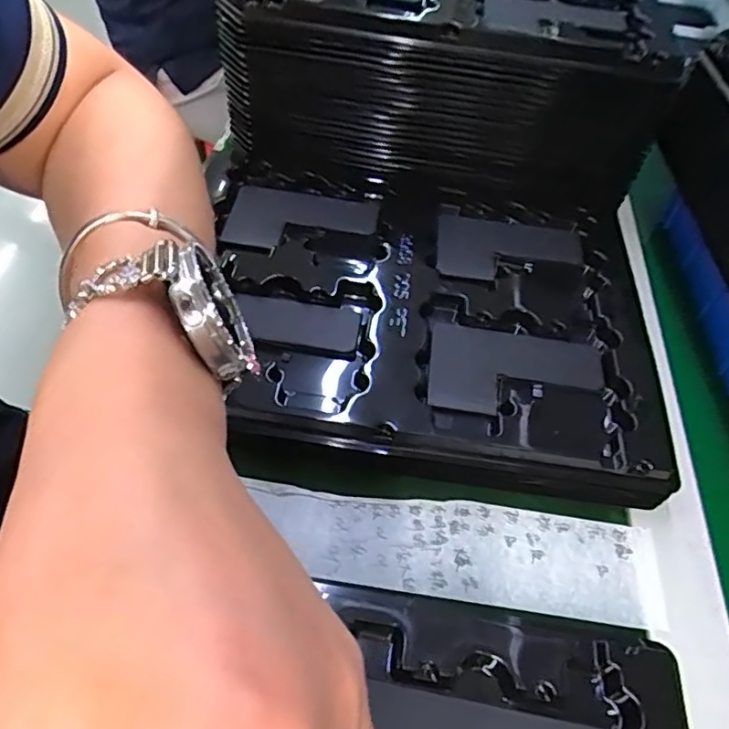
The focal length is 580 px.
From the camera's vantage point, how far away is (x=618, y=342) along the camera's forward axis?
1.089ft

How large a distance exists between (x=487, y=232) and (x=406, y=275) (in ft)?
0.27

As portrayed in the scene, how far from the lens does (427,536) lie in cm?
28.8

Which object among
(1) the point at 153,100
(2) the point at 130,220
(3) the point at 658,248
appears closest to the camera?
(2) the point at 130,220

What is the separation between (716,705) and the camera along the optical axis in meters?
0.25

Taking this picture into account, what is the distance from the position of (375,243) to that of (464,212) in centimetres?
7.3

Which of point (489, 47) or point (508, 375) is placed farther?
point (489, 47)

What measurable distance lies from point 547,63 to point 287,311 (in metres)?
0.22

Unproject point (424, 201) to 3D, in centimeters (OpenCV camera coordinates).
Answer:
(4.2, -11.5, 41.2)

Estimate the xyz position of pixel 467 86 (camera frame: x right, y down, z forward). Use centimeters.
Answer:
(6.7, -18.0, 37.8)

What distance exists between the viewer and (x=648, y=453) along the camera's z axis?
0.932 ft

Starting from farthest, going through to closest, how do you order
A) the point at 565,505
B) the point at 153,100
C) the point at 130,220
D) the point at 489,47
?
the point at 489,47, the point at 565,505, the point at 153,100, the point at 130,220

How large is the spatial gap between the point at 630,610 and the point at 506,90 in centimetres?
31.4

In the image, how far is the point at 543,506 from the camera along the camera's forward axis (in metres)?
0.30

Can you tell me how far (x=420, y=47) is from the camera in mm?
359

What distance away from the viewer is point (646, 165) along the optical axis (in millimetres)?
411

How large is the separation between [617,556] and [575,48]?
0.29 meters

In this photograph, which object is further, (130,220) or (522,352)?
(522,352)

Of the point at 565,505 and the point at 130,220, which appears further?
the point at 565,505

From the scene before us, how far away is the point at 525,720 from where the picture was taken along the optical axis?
8.43 inches

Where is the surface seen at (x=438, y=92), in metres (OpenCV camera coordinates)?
(0.049, -0.180, 0.386)

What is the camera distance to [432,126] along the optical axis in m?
0.41

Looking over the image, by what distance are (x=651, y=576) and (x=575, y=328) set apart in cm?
13.7
